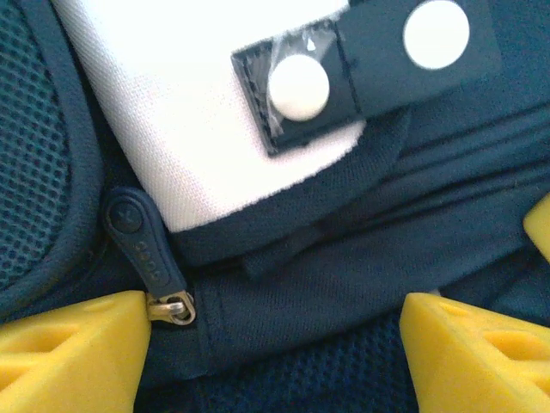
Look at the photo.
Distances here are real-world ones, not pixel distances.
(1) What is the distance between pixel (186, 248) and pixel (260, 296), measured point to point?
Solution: 1.1 inches
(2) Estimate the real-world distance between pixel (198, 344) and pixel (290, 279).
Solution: 1.3 inches
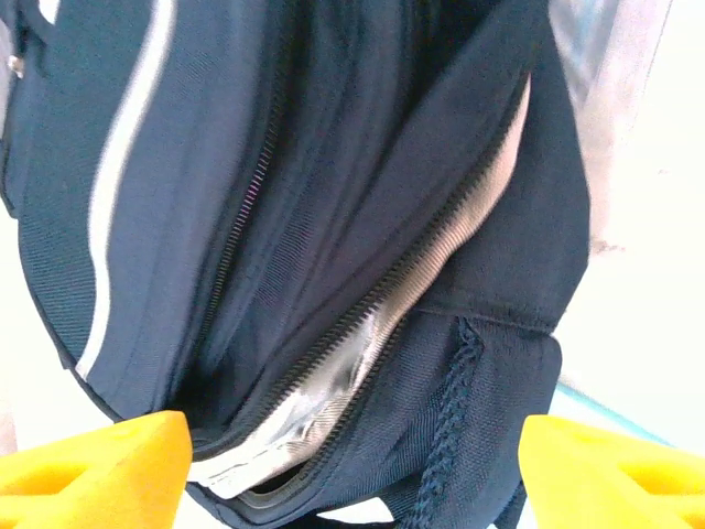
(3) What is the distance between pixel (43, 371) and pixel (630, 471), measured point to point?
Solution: 21.4 inches
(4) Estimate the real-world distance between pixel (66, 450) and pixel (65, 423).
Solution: 18.0 inches
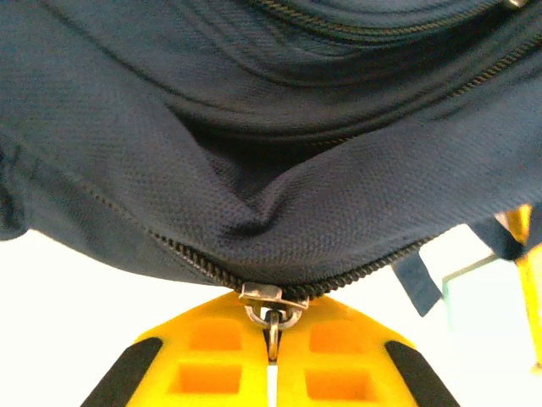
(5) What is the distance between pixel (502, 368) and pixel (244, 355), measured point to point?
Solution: 12.3 inches
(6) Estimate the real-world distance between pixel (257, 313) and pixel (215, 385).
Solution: 0.6 inches
